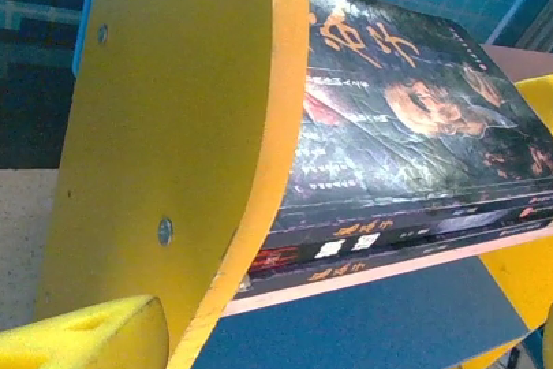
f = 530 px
The remaining forward travel before the fingers are even with the dark portrait book at (421, 142) is 15.5 cm.
The lateral shift required before the jaws line up with the dark portrait book at (421, 142) is 3.1 cm right.
